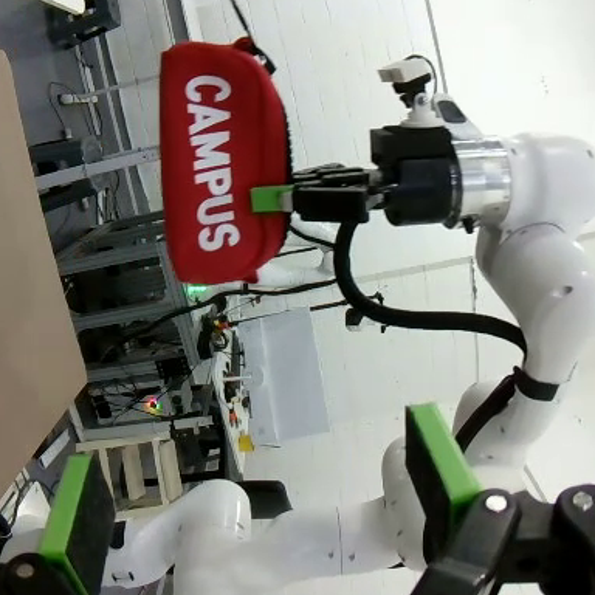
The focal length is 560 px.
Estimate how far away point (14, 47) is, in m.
2.68
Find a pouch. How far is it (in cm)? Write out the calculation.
Position in the image: (226, 160)
Edges: (219, 45), (231, 280)
Apparent span = √((231 - 219)² + (280 - 45)²) = 235 px
Actual span ≈ 20.2 cm
Distance = focal length · actual span / apparent span = 560 · 20.2 / 235 = 48.1 cm
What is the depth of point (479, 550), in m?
0.08
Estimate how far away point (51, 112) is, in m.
3.10
